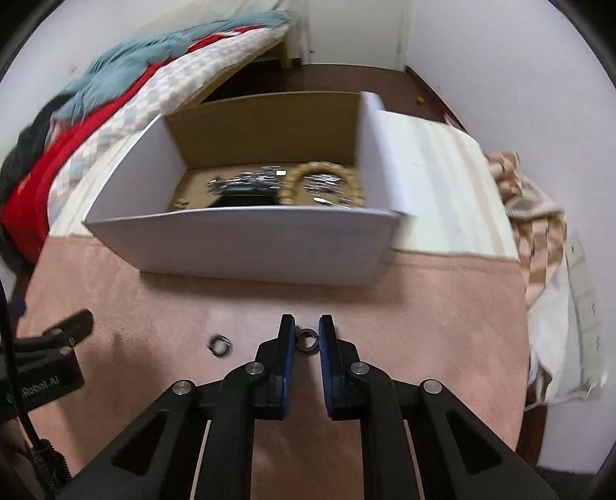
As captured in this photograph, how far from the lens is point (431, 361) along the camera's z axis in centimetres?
11.6

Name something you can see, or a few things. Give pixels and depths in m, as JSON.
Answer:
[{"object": "pink tabletop", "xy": [424, 308], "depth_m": 0.132}, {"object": "white box", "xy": [246, 246], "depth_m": 0.109}]

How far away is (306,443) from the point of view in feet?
0.33

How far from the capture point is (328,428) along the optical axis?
104 millimetres

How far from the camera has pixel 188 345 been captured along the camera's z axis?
0.426ft

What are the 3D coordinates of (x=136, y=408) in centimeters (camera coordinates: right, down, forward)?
(-11.6, 10.1, 10.7)

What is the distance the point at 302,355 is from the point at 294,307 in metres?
0.03

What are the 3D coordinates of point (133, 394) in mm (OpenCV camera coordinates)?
(-120, 92, 112)

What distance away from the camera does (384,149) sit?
0.10 metres

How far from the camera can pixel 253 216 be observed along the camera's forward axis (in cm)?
8.8

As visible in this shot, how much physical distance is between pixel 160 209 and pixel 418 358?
0.23 meters

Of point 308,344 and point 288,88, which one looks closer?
point 308,344

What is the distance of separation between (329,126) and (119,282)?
215 millimetres

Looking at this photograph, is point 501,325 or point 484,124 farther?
point 484,124

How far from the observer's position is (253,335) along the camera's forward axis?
0.13m

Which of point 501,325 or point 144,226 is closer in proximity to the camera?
point 144,226

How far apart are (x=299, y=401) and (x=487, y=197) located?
22.9 cm

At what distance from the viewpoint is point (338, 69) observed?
1.50m
